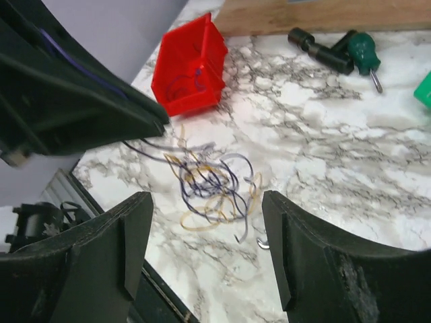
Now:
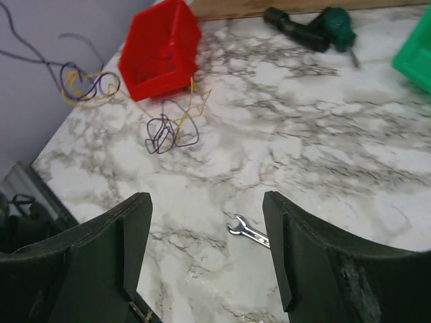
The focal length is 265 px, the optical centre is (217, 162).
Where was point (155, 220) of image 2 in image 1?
[190, 231]
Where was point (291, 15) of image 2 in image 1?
[316, 35]
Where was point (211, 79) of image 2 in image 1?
[238, 97]
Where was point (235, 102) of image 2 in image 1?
[262, 121]
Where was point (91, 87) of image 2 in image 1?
hidden
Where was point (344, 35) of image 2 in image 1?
[367, 61]
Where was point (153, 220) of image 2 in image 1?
[188, 230]
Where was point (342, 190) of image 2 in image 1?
[364, 213]
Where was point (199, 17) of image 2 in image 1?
[225, 33]
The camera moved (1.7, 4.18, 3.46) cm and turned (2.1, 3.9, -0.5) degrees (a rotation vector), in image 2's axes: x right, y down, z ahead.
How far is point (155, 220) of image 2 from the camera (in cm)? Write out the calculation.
Match in image 1: (190, 231)
Lens distortion: small
Corrected for the turn = (190, 231) rotated by (-2.1, -3.9, 0.5) degrees = (171, 242)
Shift in y = 242 - 220 = 22 px
Pixels from centre = 242 - 162 = 80 px
Depth = (focal length × move down - pixels from centre × move ahead) / shift = (265 × 4.18 - 80 × 3.46) / 22 = (1107.7 - 276.8) / 22 = 830.9 / 22 = 37.8 cm
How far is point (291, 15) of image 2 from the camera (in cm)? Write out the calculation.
Match in image 1: (316, 35)
Lens distortion: small
Corrected for the turn = (316, 35) rotated by (-2.1, -3.9, 0.5) degrees = (296, 50)
Shift in y = 50 - 15 = 35 px
Pixels from centre = 50 - 162 = -112 px
Depth = (focal length × move down - pixels from centre × move ahead) / shift = (265 × 4.18 - (-112) × 3.46) / 35 = (1107.7 - (-387.52)) / 35 = 1495.22 / 35 = 42.7 cm
